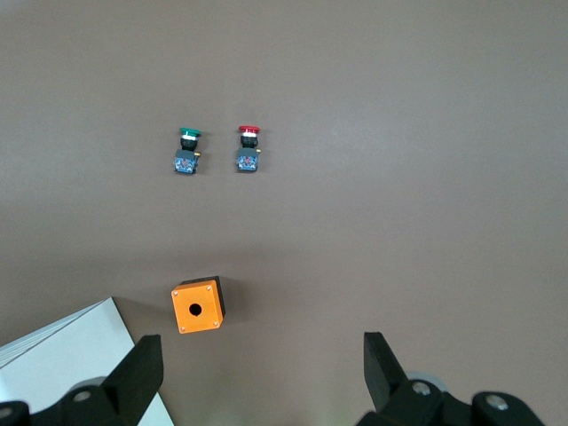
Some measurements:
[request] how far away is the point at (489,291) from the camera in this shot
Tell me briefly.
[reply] Around 25.5 inches.
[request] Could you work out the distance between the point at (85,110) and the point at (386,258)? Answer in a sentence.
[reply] It's about 24.4 inches.
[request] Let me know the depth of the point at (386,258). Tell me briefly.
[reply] Depth: 25.4 inches.
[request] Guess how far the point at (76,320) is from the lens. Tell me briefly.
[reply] Roughly 20.9 inches from the viewpoint.
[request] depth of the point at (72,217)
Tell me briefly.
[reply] 25.3 inches from the camera.
